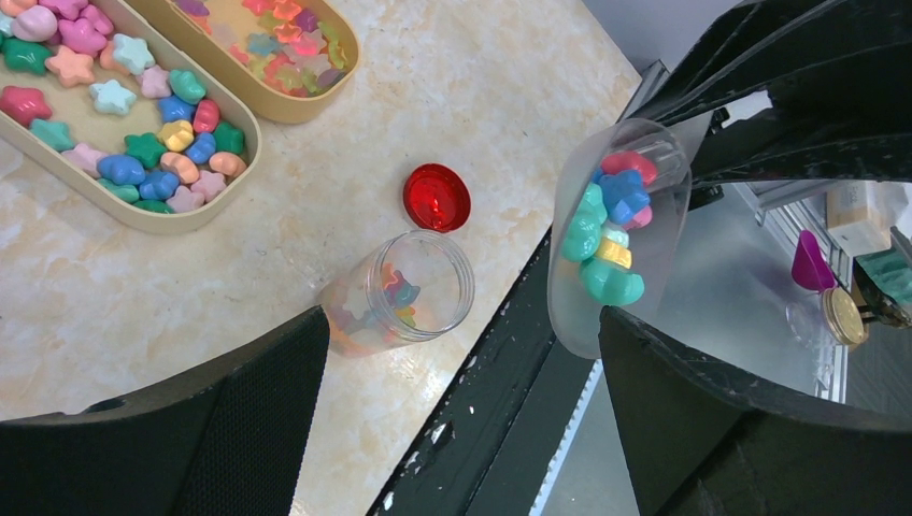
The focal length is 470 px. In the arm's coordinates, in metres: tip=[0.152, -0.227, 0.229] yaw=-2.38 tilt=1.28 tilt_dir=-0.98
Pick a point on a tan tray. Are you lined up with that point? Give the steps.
Tan tray: pixel (99, 129)
Spot straight below the gripper: (305, 381)
Gap right in the picture ≈ -0.151 m
Gap up in the picture ≈ 0.146 m
Picture right, in the arm's axes = (cos(yaw), sin(yaw)) = (cos(-2.38), sin(-2.38)) = (-0.724, -0.690)
Picture up, in the arm's axes = (-sin(yaw), cos(yaw)) = (0.690, -0.724)
Move = gap right × picture right + gap up × picture up = -0.151 × (-0.724, -0.690) + 0.146 × (0.690, -0.724) = (0.210, -0.002) m
Goal = tip + move = (0.152, -0.227) + (0.210, -0.002) = (0.362, -0.229) m
Distance to move = √(0.210² + (-0.002)²) = 0.210 m
Lined up (within 0.02 m)? 0.210 ≥ 0.02, so no
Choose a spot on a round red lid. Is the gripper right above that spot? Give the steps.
Round red lid: pixel (435, 194)
Spot straight below the gripper: (305, 381)
Gap right in the picture ≈ 0.094 m
Gap up in the picture ≈ 0.172 m
Picture right, in the arm's axes = (cos(yaw), sin(yaw)) = (cos(-2.38), sin(-2.38)) = (-0.724, -0.690)
Picture up, in the arm's axes = (-sin(yaw), cos(yaw)) = (0.690, -0.724)
Move = gap right × picture right + gap up × picture up = 0.094 × (-0.724, -0.690) + 0.172 × (0.690, -0.724) = (0.051, -0.189) m
Goal = tip + move = (0.152, -0.227) + (0.051, -0.189) = (0.203, -0.416) m
Distance to move = √(0.051² + (-0.189)²) = 0.196 m
Lined up (within 0.02 m)? 0.196 ≥ 0.02, so no
